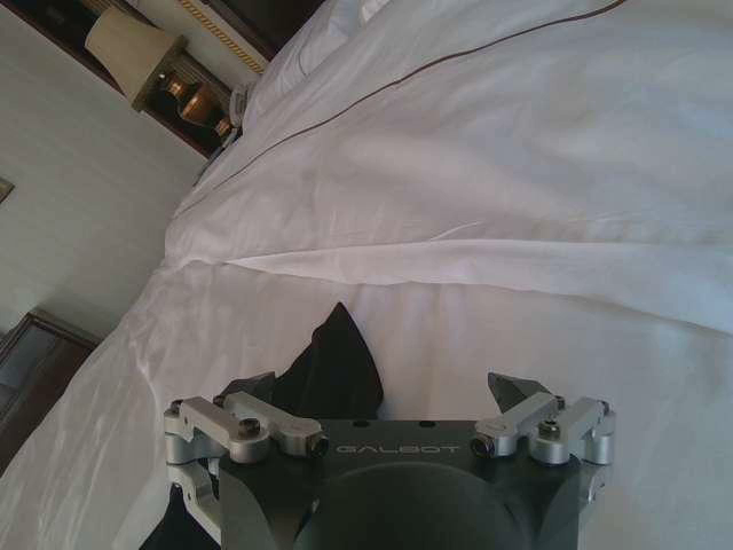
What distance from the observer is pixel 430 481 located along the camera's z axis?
101 millimetres

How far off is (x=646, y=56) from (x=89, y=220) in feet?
11.55

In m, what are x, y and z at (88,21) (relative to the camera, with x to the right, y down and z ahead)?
(-1.768, -1.666, 2.875)

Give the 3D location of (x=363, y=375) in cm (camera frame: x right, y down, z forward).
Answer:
(0.1, 6.9, 31.9)

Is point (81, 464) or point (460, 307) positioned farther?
point (81, 464)

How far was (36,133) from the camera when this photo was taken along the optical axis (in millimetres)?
2921

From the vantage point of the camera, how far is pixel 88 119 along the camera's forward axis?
307.6 cm

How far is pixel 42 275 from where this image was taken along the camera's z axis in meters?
2.95

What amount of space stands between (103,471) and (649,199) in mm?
707

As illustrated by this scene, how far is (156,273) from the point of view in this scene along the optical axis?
149.4cm

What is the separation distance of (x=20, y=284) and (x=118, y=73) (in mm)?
1694

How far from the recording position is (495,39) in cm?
33.6

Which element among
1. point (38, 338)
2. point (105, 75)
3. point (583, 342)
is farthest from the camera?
point (105, 75)

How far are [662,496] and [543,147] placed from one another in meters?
0.17

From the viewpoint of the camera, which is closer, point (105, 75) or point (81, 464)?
point (81, 464)

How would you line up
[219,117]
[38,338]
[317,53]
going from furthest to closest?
[38,338] > [219,117] > [317,53]

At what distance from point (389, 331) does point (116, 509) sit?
1.422 feet

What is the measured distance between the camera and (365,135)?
407mm

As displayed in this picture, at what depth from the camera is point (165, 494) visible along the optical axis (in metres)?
0.44

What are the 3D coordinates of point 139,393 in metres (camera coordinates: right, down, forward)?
(-0.361, 0.187, 0.722)

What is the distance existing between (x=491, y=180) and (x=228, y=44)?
2170 mm

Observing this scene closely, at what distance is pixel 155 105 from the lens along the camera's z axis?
10.421 feet

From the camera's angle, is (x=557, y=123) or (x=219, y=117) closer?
(x=557, y=123)
